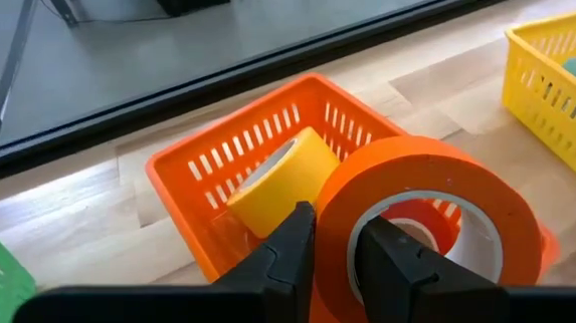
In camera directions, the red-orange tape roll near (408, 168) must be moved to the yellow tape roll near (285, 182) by 0.035m to the left, 0.008m down and 0.071m forward.
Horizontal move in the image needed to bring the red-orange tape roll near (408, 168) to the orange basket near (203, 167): left.
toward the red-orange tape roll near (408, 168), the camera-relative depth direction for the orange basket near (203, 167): closer
